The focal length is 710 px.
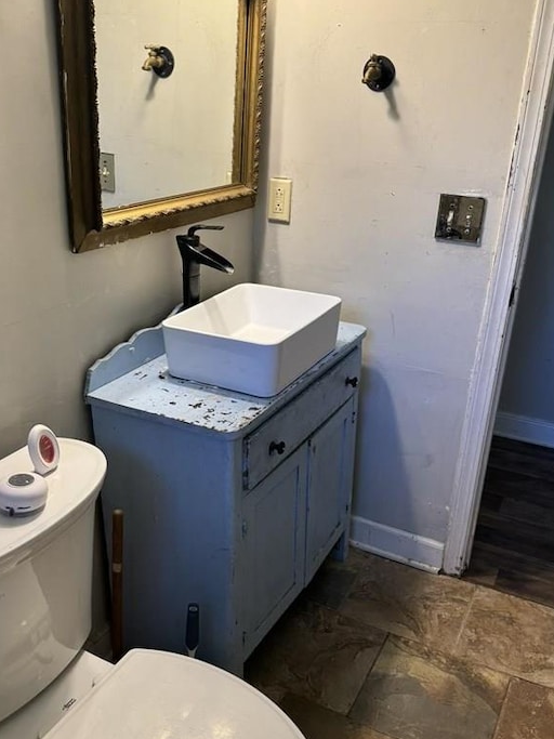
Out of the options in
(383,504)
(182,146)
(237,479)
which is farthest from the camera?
(383,504)

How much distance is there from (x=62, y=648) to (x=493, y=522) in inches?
65.6

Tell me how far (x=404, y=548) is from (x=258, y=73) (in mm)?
1459

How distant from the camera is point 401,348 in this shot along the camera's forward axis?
2029mm

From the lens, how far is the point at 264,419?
148cm

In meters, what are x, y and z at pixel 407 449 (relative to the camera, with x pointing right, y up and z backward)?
(0.39, -0.24, -2.12)

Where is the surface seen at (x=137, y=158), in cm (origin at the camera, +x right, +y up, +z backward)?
(-31, 48, -160)

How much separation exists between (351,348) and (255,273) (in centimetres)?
44

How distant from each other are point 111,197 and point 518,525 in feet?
5.76

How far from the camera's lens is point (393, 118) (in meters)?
1.84

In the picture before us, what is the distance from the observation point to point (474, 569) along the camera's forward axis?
221 cm

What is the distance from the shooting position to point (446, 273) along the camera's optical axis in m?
1.91

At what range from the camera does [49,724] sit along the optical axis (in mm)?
1177

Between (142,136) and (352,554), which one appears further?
(352,554)

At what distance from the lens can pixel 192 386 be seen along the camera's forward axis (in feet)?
5.16

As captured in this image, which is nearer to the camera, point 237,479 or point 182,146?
point 237,479

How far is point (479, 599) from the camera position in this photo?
2079 millimetres

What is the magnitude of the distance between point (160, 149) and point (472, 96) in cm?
77

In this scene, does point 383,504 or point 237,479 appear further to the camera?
point 383,504

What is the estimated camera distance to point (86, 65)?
1.37 metres

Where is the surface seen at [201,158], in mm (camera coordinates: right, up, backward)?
(-194, 542, -1835)

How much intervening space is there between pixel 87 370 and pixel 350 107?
0.98m

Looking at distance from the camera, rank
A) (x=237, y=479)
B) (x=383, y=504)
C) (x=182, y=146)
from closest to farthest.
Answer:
(x=237, y=479) < (x=182, y=146) < (x=383, y=504)
